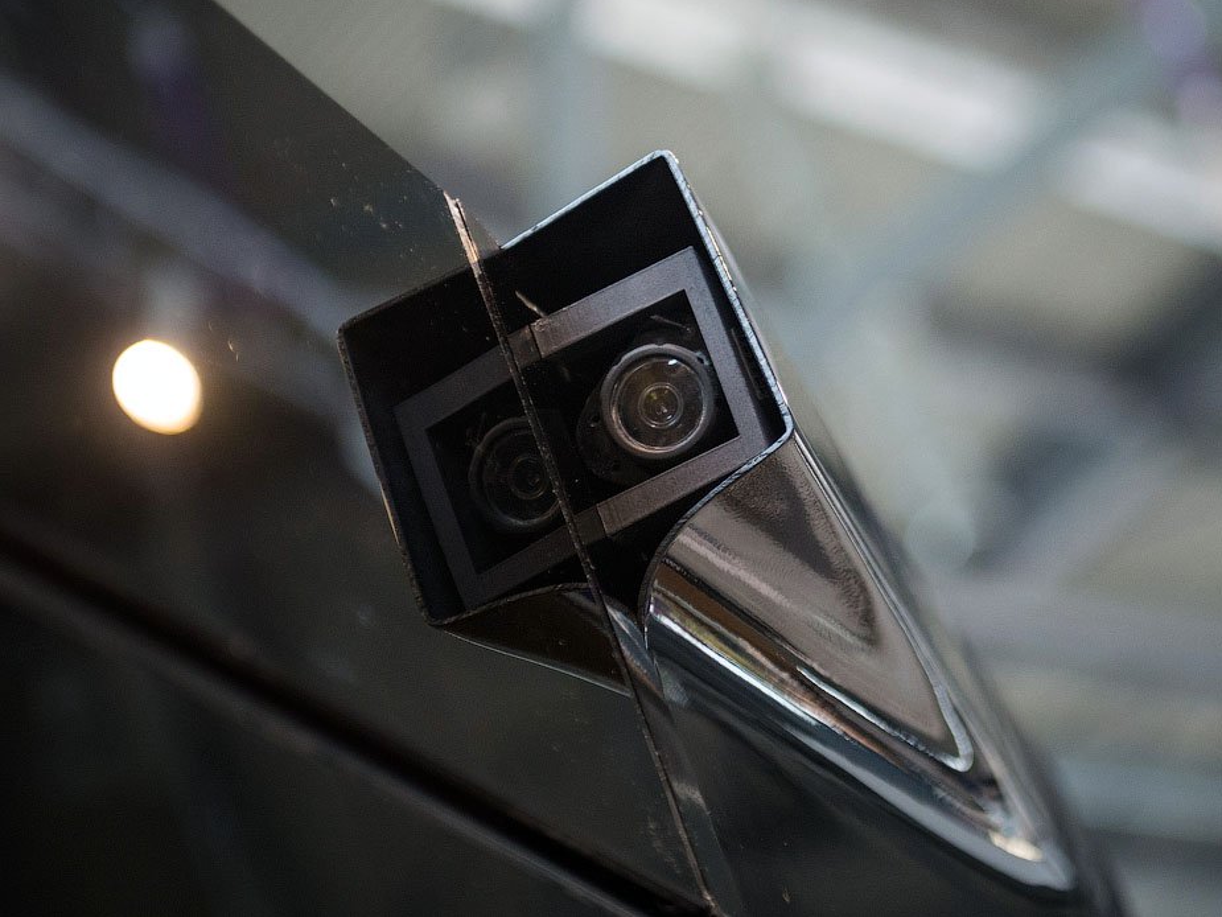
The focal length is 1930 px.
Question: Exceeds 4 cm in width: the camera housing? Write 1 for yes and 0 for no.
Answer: 1

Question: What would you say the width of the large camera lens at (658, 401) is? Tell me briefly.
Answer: The large camera lens at (658, 401) is roughly 2.2 cm across.

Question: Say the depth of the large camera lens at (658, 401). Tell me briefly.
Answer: The large camera lens at (658, 401) is at a depth of 35.1 cm.

